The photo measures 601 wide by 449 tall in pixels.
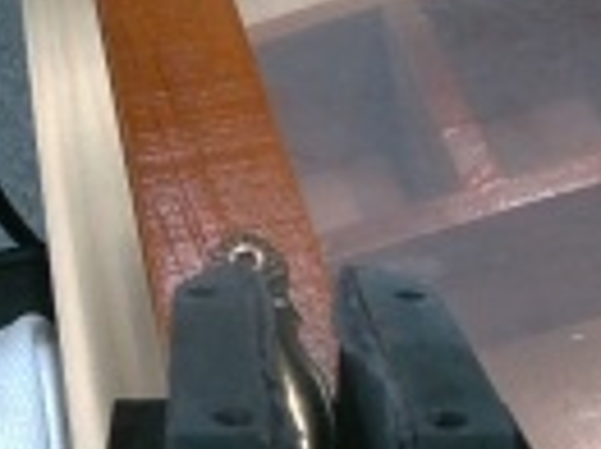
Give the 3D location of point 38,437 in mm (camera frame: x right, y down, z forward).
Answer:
(-82, 67, 303)

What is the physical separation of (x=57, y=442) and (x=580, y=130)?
0.19m

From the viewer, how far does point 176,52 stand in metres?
0.17

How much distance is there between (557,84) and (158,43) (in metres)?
0.07

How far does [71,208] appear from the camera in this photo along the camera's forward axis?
27.8cm

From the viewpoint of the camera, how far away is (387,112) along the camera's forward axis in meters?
0.18

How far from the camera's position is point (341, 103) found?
184 millimetres

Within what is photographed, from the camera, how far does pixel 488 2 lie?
0.670 feet

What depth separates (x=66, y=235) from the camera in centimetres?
27.2

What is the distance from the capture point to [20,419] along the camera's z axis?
31.0cm

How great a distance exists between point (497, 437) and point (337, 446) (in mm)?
21

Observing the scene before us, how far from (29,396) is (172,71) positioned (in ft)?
0.59

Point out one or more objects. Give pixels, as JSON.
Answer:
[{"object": "small metal latch", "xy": [295, 405]}, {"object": "glass-lidded wooden box", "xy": [158, 84]}]

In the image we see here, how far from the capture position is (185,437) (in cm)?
7.4

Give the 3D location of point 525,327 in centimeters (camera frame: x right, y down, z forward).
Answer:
(3.4, 1.6, 15.7)
